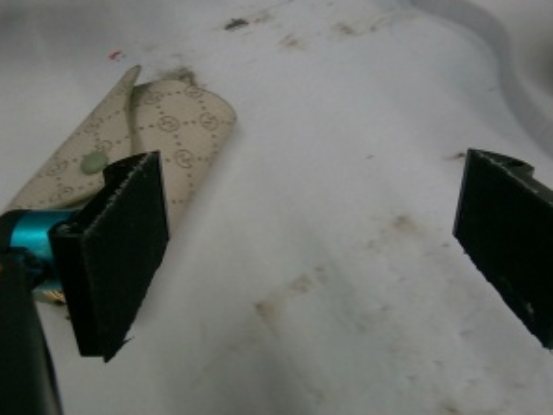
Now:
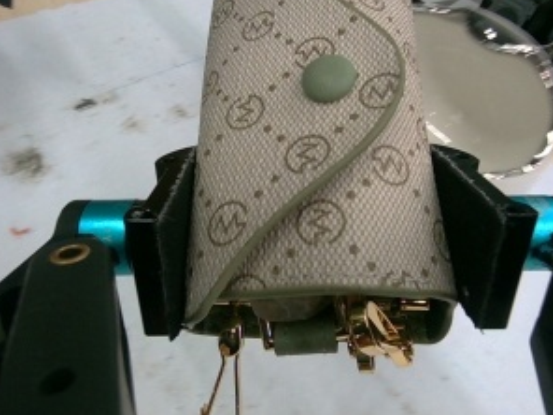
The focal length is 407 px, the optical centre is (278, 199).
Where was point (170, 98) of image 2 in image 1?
[331, 16]
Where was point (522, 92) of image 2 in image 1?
out of view
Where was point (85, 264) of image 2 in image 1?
on the gripper
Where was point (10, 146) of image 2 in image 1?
[160, 66]
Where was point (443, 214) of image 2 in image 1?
moved
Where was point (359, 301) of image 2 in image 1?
moved
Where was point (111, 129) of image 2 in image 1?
[268, 48]
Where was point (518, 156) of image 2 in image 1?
out of view
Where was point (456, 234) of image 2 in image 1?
on the gripper
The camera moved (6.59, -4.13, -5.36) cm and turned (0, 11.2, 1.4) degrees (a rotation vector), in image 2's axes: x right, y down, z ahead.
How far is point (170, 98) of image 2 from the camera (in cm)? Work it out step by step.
Same point in image 1: (331, 16)
Lens distortion: small
With the camera's turn undone = (331, 16) rotated by (0, -11.2, -1.4) degrees = (247, 17)
Parallax in y = 17 − 98 = -81 px
Pixels from centre = 17 − 199 = -182 px
Depth = (focal length × move down − pixels from centre × move ahead) ÷ parallax = (407 × (-4.13) − (-182) × (-5.36)) ÷ (-81) = (-1680.91 − 975.52) ÷ (-81) = -2656.43 ÷ (-81) = 32.8 cm
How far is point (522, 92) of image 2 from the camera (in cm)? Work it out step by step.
Same point in image 1: out of view, so can't triangulate
Depth by eye ≈ 21.2 cm
